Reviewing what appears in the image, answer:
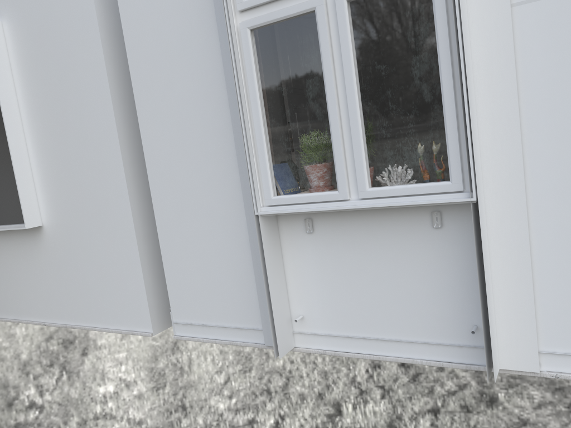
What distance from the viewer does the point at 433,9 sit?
6.55 ft

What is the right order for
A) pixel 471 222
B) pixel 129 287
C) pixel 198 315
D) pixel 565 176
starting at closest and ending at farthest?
pixel 565 176 → pixel 471 222 → pixel 198 315 → pixel 129 287

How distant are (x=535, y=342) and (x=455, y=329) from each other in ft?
1.11

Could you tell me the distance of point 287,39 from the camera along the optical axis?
7.75 ft

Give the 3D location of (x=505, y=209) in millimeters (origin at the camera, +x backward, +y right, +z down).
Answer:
(-2090, 930, -13)

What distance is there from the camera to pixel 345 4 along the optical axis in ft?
7.12

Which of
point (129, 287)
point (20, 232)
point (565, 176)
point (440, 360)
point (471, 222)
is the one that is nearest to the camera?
point (565, 176)

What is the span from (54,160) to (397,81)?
8.54ft

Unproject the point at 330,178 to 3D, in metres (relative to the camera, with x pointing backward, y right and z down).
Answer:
(-2.38, 0.22, -0.16)

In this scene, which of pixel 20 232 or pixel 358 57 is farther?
pixel 20 232

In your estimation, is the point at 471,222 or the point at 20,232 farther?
the point at 20,232

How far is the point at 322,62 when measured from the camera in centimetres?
228

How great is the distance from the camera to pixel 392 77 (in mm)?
2144

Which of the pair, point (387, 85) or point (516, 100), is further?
point (387, 85)

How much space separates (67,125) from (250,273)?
1728mm

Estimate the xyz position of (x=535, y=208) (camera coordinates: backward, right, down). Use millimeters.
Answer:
(-2057, 1040, -15)

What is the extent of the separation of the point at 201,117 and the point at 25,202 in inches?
68.5

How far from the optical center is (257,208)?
2553mm

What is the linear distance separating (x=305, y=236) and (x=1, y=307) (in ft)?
10.3

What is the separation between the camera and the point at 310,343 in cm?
274

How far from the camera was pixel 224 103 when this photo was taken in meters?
2.75

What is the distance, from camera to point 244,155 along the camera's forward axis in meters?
2.71

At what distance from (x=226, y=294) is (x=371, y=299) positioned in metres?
0.93
